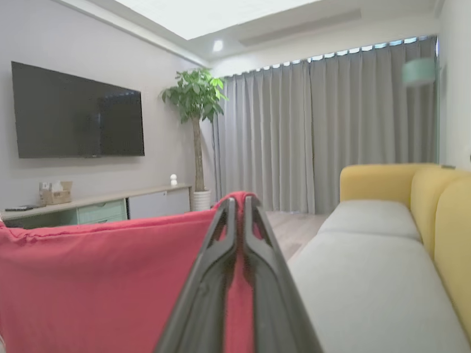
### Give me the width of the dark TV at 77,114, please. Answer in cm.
About 71 cm

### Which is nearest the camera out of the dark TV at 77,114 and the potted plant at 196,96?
The dark TV

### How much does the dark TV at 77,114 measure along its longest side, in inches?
About 47 in

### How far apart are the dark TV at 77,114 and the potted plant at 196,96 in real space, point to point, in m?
About 1.47 m

